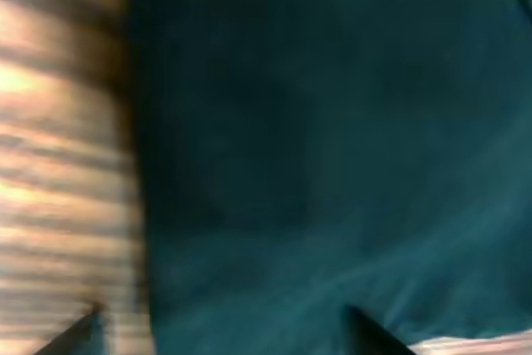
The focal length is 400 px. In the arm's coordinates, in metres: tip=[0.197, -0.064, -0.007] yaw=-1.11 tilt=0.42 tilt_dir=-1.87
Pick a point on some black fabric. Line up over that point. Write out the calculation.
Black fabric: pixel (376, 102)
Going straight down, the gripper lands at: (216, 299)
Offset right in the image: about 0.032 m
Offset up in the image: about 0.050 m
Image right, in the arm's axes = (cos(yaw), sin(yaw)) = (cos(-1.11), sin(-1.11)) = (0.445, -0.896)
Image up, in the arm's axes = (-sin(yaw), cos(yaw)) = (0.896, 0.445)
Move = offset right * image right + offset up * image up = 0.032 * (0.445, -0.896) + 0.050 * (0.896, 0.445) = (0.059, -0.006) m
Goal = tip + move = (0.197, -0.064) + (0.059, -0.006) = (0.256, -0.070) m
Distance to move = sqrt(0.059^2 + (-0.006)^2) = 0.059 m
Lined up to begin with (within 0.02 m)? 0.059 >= 0.02, so no
